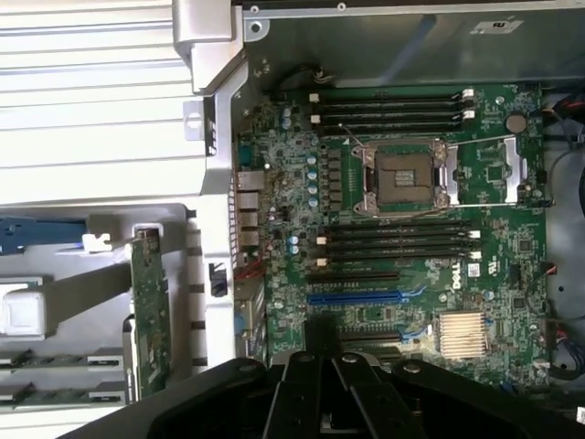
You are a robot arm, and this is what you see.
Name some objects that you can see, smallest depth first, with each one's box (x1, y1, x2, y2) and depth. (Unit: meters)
- blue plastic part: [234, 314, 245, 336], 0.241 m
- blue plastic part: [0, 217, 87, 255], 0.254 m
- green expansion card: [130, 229, 171, 399], 0.322 m
- blue plastic part: [238, 145, 252, 167], 0.348 m
- blue plastic part: [307, 286, 426, 305], 0.351 m
- silver heat sink: [439, 311, 486, 359], 0.355 m
- green computer motherboard: [238, 85, 548, 388], 0.355 m
- blue plastic part: [499, 381, 518, 394], 0.358 m

